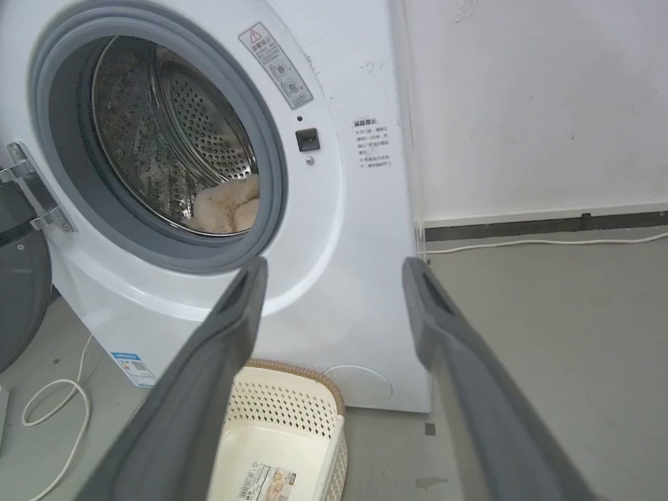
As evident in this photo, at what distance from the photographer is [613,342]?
61.8 centimetres

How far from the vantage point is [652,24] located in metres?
0.618

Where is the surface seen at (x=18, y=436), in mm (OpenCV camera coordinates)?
(-701, 415, 708)

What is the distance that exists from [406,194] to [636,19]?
2.247ft

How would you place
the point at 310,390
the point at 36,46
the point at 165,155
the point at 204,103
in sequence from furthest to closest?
the point at 204,103 → the point at 165,155 → the point at 310,390 → the point at 36,46

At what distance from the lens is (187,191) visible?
0.663m

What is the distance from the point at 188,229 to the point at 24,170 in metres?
0.234

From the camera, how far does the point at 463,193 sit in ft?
2.907

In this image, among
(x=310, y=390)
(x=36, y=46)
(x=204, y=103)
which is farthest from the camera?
(x=204, y=103)

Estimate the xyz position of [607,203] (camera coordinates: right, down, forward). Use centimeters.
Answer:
(65.8, -11.4, 82.4)

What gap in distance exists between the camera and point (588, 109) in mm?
722

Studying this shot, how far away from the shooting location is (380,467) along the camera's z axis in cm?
52.6

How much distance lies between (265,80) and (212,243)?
0.971 ft

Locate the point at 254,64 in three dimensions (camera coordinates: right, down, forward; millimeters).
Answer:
(-76, -177, 319)

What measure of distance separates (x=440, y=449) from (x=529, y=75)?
2.424 feet

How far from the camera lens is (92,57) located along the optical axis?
0.401 meters

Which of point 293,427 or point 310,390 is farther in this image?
point 293,427

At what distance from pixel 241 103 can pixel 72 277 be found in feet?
1.438

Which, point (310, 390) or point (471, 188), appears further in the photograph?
point (471, 188)

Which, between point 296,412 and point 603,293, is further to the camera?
point 603,293

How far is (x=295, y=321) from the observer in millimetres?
483

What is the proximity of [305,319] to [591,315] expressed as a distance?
582 millimetres

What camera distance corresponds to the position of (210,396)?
0.221 feet
